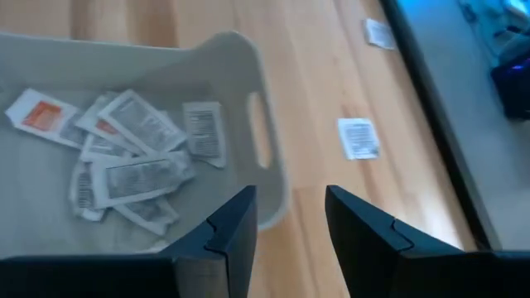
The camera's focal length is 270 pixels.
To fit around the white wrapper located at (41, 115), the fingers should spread 1.2 inches.
